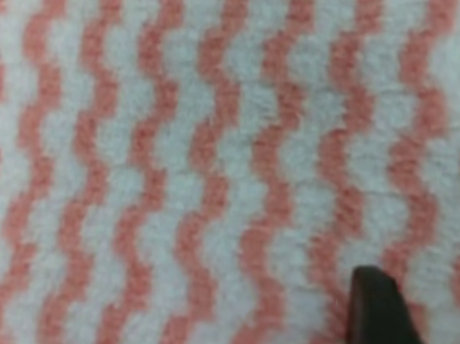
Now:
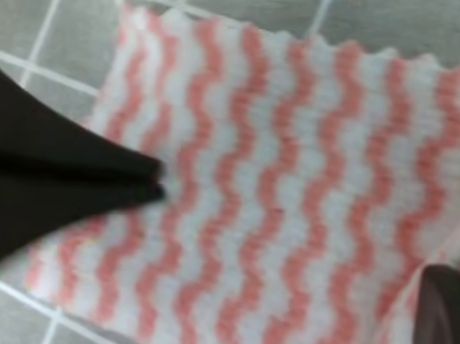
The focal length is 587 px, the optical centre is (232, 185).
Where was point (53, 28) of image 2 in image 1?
out of view
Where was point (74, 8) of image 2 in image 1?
out of view
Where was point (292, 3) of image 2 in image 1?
out of view
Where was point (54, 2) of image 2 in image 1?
out of view
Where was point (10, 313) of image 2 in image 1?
out of view
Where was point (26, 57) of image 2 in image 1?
out of view
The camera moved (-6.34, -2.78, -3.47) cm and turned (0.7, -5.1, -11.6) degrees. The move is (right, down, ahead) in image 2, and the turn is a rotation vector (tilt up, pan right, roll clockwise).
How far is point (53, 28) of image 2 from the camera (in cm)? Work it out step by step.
Same point in image 1: out of view, so can't triangulate
Estimated depth ~ 22.6 cm
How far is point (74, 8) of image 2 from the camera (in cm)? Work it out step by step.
Same point in image 1: out of view, so can't triangulate
Estimated depth ~ 22.3 cm
